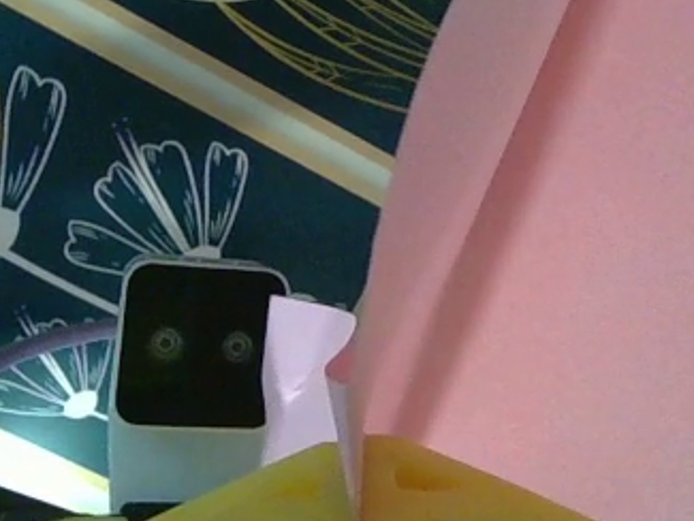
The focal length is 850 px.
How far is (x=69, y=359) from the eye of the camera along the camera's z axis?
0.664m

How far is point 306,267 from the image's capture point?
2.337ft

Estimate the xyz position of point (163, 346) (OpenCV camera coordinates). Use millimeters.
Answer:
(-50, 23, 233)

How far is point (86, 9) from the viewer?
0.656m

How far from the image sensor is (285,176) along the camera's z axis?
699 mm

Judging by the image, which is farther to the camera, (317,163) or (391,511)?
(317,163)

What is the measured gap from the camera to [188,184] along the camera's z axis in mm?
688

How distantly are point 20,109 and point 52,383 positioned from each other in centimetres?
21.7

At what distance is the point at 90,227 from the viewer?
2.231ft

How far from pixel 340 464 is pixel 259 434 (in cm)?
15.4

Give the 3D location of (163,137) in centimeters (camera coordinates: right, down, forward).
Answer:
(-15.0, -10.0, 67.9)

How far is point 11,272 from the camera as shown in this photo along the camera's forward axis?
675 millimetres

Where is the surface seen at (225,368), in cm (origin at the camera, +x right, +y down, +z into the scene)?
(-3.3, 2.9, 23.4)

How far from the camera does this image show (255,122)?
0.690m

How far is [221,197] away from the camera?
2.275 ft

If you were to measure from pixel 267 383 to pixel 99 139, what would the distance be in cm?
48.9

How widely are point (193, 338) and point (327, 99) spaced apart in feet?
1.606

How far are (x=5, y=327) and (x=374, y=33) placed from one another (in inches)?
15.18

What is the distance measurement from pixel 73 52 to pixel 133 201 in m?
0.129
